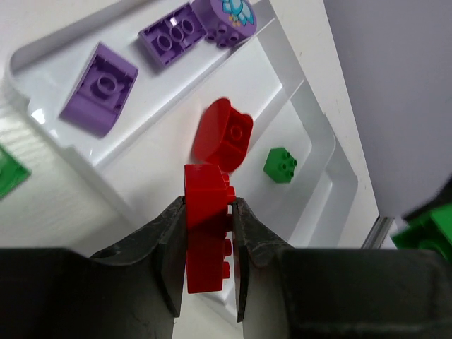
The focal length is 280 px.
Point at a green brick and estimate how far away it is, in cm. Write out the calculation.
Position in the image: (280, 166)
Endpoints: (275, 181), (286, 150)
Size in pixels = √((286 − 275)² + (181 − 150)²) = 33 px
Physical size ≈ 4.0 cm
Depth = focal length × physical size / size in pixels = 280 × 4.0 / 33 = 33.9 cm
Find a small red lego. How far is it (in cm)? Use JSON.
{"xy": [223, 134], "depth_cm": 23.3}
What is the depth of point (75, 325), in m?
0.040
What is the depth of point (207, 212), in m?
0.130
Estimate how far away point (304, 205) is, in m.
0.328
